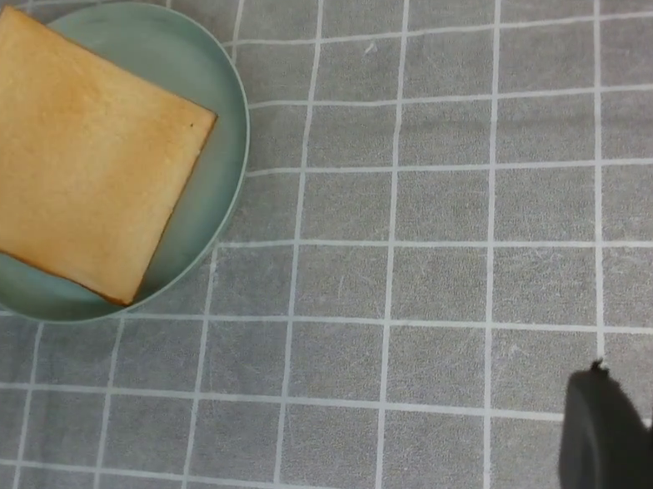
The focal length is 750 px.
Looking at this photo, would you say the mint-green plate at (221,148) is nearer to the camera than pixel (593,209)?
A: No
B: Yes
A
Pixel (587,366) is how far from the camera?
A: 35.2 cm
B: 149.0 cm
C: 92.2 cm
D: 57.0 cm
A
Give me the range from the camera to pixel (129,9).
A: 28.0 cm
B: 75.2 cm
C: 45.9 cm
D: 123.2 cm
C
What is the direct line distance between pixel (587,366) and the mint-green plate at (221,148)?
A: 13.5 cm
B: 22.6 cm
C: 37.8 cm
B
From this vantage point, how far off is pixel (385,482)?
A: 78.6 cm
B: 36.3 cm
B
Range to pixel (181,378)?
A: 20.4 cm
B: 5.1 cm
C: 10.2 cm
D: 40.7 cm
D
